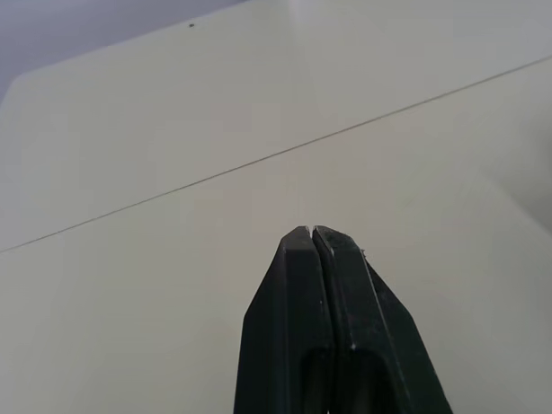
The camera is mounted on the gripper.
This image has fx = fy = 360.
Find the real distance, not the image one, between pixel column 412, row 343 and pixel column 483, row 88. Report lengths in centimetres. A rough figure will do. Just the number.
31
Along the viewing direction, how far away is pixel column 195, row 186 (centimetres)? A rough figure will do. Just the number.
30
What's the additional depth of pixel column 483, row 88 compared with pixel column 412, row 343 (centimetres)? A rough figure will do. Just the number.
24
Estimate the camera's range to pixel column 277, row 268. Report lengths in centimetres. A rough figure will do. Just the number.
7
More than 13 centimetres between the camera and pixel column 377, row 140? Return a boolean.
true
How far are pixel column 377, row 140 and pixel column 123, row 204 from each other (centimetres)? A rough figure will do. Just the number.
22
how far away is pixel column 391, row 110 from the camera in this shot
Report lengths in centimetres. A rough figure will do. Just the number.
31
